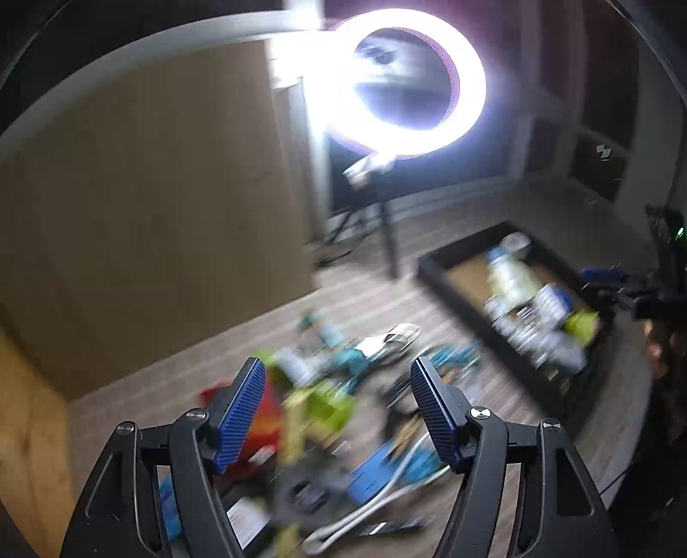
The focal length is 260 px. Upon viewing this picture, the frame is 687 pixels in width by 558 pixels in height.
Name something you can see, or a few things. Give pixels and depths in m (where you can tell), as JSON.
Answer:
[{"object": "bright ring light", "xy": [412, 82]}, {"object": "wooden panel", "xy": [150, 215], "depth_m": 0.258}, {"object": "dark stand", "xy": [387, 232], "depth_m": 0.434}]

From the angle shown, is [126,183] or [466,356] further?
[466,356]

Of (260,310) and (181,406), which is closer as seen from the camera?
(181,406)

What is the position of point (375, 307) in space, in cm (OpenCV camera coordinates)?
(5.6, 2.6, 41.5)

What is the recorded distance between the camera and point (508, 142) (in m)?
0.742

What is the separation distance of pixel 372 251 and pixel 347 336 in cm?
20.6

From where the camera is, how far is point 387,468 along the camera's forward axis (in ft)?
0.768

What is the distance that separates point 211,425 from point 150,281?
316 millimetres

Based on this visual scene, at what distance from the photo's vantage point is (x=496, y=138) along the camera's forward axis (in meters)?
0.695

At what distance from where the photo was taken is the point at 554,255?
0.436 meters

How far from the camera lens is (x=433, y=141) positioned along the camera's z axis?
0.358m

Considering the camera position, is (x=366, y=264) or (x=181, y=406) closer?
(x=181, y=406)

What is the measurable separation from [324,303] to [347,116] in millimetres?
296

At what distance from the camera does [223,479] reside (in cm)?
21.0

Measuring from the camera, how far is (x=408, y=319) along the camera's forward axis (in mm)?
394

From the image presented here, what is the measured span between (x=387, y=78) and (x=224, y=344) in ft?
1.675

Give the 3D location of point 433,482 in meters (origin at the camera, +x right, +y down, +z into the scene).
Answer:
(0.102, 0.209, 0.219)

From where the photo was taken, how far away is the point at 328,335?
34.6 cm
